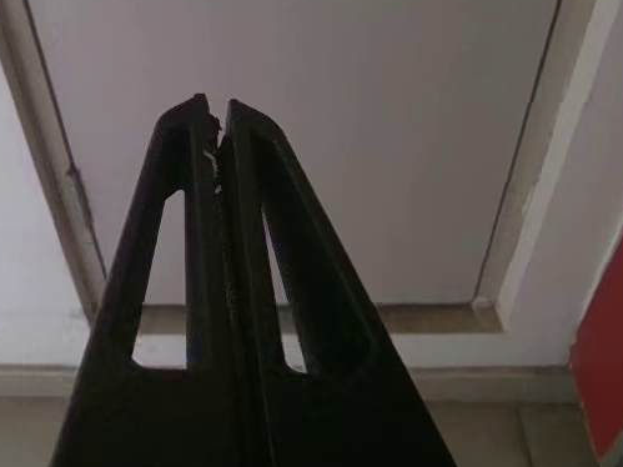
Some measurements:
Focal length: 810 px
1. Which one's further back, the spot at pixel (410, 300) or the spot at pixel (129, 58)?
spot at pixel (410, 300)
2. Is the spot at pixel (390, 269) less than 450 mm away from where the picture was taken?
no
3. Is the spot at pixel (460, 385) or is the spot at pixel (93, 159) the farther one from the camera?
spot at pixel (460, 385)
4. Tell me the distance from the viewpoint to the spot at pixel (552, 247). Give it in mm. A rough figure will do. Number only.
1031
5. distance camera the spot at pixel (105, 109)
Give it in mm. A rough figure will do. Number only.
858
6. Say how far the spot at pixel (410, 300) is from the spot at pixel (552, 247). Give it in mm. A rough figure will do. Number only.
220
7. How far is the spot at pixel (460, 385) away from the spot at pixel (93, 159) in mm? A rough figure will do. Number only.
662
